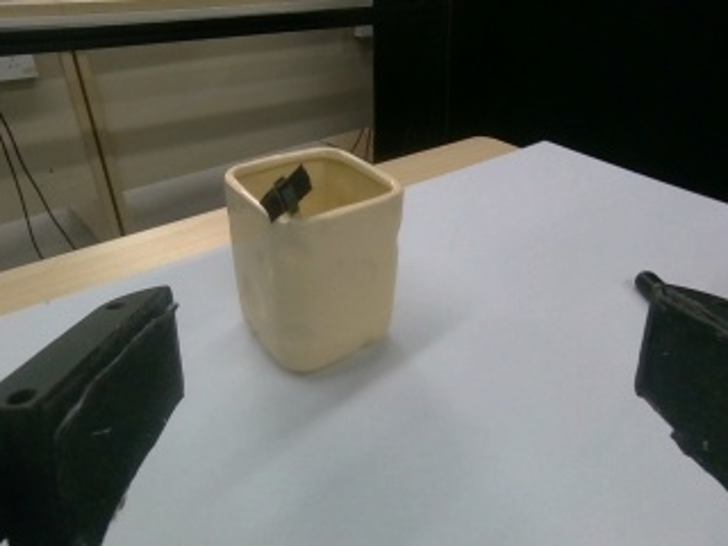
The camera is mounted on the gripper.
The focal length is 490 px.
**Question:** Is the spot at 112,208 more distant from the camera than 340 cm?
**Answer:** no

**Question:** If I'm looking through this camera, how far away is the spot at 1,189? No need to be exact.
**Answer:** Somewhere near 118 cm.

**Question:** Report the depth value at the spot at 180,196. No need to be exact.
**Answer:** 166 cm, roughly.

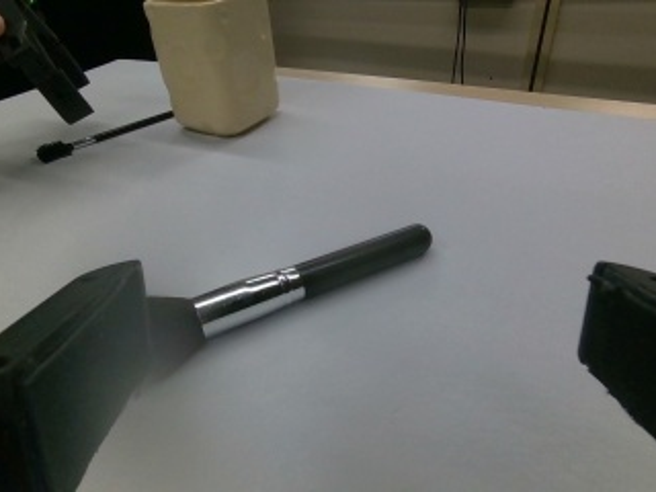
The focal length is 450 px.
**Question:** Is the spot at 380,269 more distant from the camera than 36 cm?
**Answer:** no

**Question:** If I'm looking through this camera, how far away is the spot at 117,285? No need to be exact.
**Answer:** Somewhere near 8 cm.

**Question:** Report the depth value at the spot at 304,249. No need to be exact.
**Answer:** 25 cm, roughly.

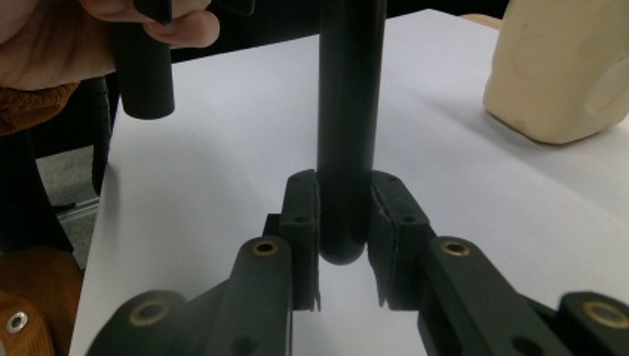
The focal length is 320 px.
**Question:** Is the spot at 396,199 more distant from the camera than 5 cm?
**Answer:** yes

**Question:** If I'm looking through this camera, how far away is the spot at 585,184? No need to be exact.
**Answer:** Somewhere near 21 cm.

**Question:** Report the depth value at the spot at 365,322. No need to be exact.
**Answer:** 16 cm, roughly.

